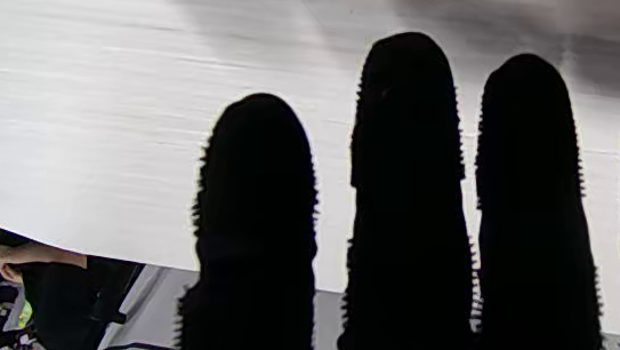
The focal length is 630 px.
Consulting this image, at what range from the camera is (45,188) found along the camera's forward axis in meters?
0.315

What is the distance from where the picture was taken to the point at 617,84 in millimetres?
126

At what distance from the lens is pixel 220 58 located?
0.153 metres

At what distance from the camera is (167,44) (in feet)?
0.501

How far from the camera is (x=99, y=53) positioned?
16.4 cm

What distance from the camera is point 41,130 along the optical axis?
0.234 metres

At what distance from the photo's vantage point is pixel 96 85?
184mm

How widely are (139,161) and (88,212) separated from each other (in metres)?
0.118

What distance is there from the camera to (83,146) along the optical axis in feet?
0.797

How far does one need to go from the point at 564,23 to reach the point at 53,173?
0.777ft

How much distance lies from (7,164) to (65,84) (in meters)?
0.113

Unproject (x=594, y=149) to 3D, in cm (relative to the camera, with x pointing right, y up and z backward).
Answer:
(7.7, 0.7, -15.8)

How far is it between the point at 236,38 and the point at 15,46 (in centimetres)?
6.3

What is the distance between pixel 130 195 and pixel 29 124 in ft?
0.250

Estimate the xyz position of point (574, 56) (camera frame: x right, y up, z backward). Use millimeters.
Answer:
(55, 24, -120)

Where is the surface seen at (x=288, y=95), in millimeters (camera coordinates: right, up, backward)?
(-5, 21, -165)

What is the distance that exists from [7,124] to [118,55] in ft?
0.293

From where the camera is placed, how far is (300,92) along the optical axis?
0.532 feet
